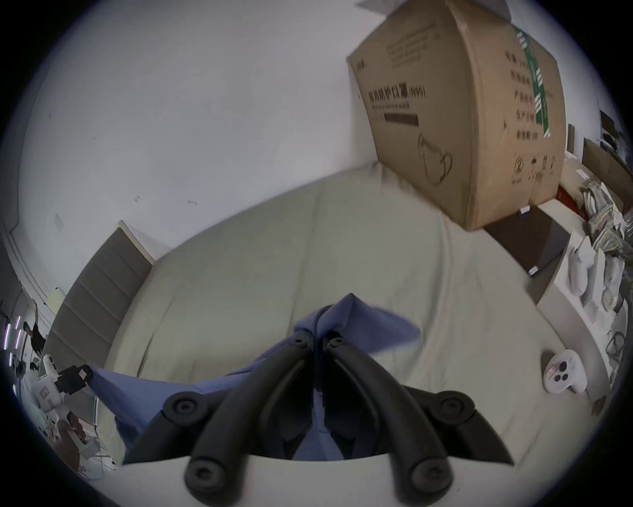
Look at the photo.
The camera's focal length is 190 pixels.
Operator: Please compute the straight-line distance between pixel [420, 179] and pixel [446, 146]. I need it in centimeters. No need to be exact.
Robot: It's about 17 cm.
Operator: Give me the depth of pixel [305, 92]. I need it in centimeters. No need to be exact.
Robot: Roughly 57 cm.
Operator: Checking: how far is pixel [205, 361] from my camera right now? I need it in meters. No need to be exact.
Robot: That's 0.30 m.
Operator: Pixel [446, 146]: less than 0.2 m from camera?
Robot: no
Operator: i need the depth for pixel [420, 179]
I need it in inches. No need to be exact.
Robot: Pixel [420, 179] sits about 18 in away.
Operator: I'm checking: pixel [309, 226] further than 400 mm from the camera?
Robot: yes
